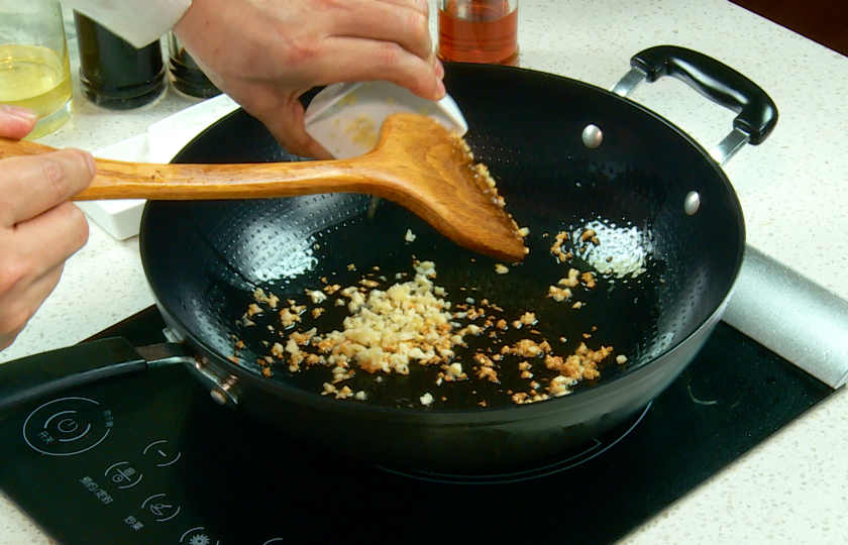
### Which of the black handle grip at pixel <714, 86> or the wok rim at pixel <488, 411> is the shorter distance from the camera? Format: JSON
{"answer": "wok rim"}

### Estimate the actual length of the white ceramic dish at pixel <366, 114>. Answer in millimeters. Format: JSON
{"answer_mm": 91}

